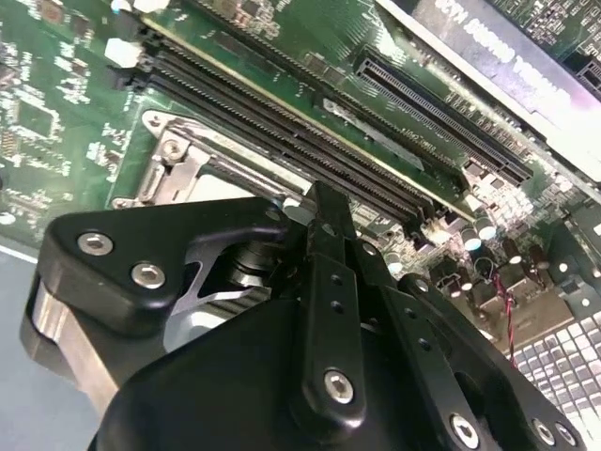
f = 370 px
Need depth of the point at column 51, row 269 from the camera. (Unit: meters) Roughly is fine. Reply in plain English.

In this image, the depth of the point at column 51, row 269 is roughly 0.07 meters.

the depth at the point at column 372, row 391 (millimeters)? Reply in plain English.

The camera sees the point at column 372, row 391 at a depth of 75 millimeters.

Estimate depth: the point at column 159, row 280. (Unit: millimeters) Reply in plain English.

The camera is separated from the point at column 159, row 280 by 73 millimeters.

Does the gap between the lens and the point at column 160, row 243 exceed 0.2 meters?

nope

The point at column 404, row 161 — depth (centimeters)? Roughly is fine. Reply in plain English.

Seen from the camera, the point at column 404, row 161 lies at a depth of 14 centimeters.

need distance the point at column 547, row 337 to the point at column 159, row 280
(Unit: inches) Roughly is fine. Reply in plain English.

The Euclidean distance from the point at column 547, row 337 to the point at column 159, row 280 measures 8 inches.

